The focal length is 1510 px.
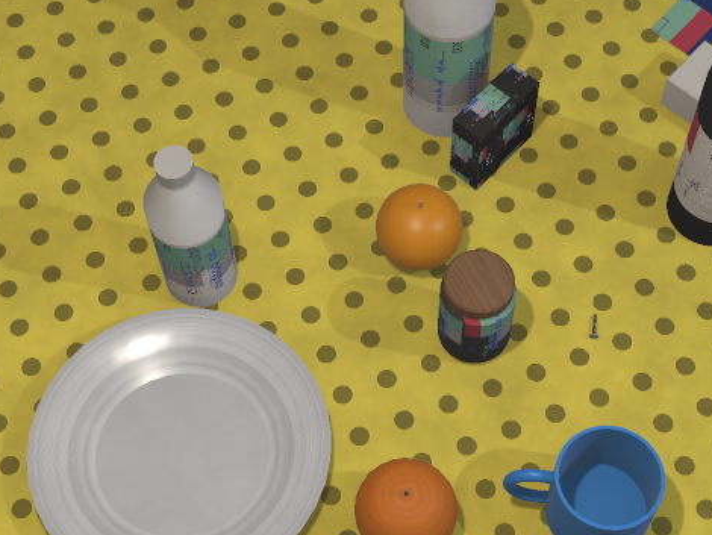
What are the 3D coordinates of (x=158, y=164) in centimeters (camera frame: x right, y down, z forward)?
(-14.9, -7.8, 114.0)

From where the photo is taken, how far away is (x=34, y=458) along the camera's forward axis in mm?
1208

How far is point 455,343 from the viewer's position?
123.2cm

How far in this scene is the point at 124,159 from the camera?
4.465 feet

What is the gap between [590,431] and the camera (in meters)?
1.146

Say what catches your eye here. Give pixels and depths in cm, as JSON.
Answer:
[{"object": "plate", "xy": [179, 450], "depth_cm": 122.7}, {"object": "mug", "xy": [599, 491], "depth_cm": 120.2}, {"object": "jar", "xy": [476, 306], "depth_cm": 117.5}]

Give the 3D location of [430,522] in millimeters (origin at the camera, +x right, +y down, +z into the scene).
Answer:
(56, 191, 1130)

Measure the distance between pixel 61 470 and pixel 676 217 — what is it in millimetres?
562

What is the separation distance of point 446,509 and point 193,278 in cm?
28.7

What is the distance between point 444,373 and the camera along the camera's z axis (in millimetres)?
1257

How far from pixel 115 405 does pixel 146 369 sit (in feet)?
0.129

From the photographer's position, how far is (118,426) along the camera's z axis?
1.238 metres

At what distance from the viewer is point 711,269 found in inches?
51.04

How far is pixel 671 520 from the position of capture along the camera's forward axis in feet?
3.918

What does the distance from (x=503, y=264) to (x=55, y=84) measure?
0.478 metres
